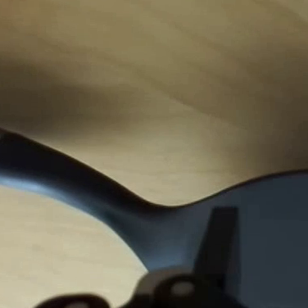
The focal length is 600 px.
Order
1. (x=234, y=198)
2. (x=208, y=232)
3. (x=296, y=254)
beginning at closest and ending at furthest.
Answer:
(x=208, y=232) → (x=234, y=198) → (x=296, y=254)

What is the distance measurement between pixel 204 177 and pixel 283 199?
0.045 metres

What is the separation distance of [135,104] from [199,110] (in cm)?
2.5

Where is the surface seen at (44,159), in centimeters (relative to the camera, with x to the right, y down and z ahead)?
(-3.9, 0.2, 24.0)

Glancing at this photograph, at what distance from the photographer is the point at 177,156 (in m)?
0.253

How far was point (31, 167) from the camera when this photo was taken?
239mm

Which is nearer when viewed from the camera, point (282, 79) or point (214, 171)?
point (282, 79)

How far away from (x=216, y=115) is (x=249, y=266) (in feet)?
0.203

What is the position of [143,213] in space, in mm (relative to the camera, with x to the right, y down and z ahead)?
(-3, 22, 226)

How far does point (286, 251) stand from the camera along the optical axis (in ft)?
0.769

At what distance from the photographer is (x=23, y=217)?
27.7cm

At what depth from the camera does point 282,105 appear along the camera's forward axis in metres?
0.236

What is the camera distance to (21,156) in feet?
0.790

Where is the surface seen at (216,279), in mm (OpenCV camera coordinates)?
(13, 26, 125)

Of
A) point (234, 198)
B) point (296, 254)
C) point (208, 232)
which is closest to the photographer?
point (208, 232)

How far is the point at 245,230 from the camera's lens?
223mm

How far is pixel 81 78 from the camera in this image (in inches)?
9.75

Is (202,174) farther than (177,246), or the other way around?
(202,174)

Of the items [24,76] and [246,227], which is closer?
[246,227]

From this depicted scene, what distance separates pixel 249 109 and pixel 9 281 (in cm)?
13.6

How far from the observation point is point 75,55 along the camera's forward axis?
0.244m

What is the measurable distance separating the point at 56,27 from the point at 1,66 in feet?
0.090
